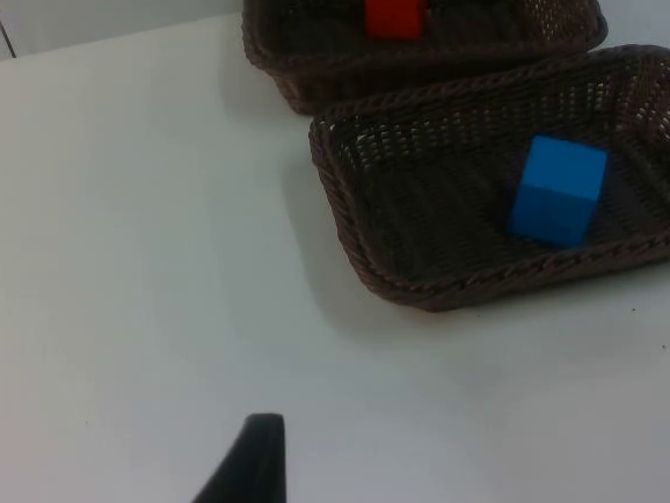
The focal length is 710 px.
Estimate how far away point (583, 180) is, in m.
0.468
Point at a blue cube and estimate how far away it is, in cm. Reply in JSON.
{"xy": [556, 190], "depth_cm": 46.4}
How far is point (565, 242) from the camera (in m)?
0.494
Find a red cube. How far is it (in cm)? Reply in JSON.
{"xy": [394, 2], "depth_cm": 63.5}
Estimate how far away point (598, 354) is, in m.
0.456
